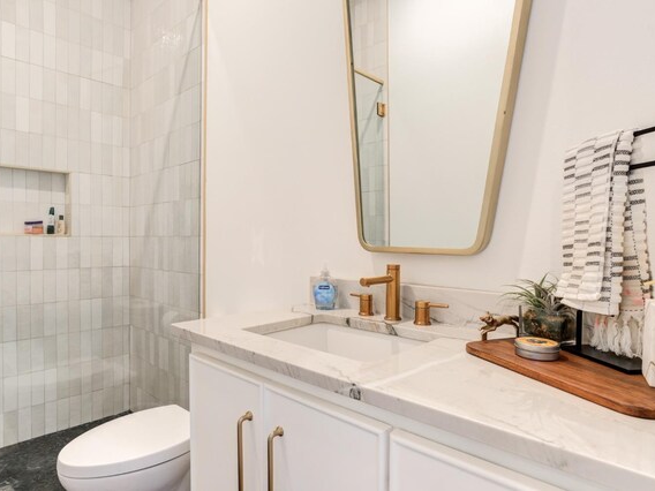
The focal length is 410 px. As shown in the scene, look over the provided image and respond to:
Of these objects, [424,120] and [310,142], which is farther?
[310,142]

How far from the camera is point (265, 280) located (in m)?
1.62

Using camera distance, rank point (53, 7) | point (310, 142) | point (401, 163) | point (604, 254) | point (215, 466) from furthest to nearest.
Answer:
point (53, 7) → point (310, 142) → point (401, 163) → point (215, 466) → point (604, 254)

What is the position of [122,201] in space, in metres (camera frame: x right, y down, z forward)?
(-1.21, -0.26, 2.42)

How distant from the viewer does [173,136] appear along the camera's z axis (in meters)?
2.09

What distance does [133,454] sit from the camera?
1.35m

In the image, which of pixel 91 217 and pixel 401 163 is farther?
pixel 91 217

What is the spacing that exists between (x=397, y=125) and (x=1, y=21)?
206 cm

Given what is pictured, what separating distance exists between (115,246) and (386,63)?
6.25 feet

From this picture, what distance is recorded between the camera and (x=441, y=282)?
1.14 metres

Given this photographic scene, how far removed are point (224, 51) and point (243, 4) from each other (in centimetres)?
21

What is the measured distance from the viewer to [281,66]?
154 centimetres

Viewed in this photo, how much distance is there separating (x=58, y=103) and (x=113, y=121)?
0.92 ft

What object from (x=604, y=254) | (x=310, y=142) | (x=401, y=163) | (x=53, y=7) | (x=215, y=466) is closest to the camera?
(x=604, y=254)

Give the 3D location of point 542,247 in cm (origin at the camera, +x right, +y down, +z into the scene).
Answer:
(49, 0, 95)

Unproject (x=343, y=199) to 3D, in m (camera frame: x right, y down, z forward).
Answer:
(0.05, -0.15, 1.38)

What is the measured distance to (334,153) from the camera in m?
1.39

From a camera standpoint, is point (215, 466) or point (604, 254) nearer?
point (604, 254)

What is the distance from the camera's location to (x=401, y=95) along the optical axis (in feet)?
3.94

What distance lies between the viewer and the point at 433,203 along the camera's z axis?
1154 mm

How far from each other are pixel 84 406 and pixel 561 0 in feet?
8.89

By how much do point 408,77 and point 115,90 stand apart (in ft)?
6.33

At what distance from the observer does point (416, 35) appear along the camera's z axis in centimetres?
116
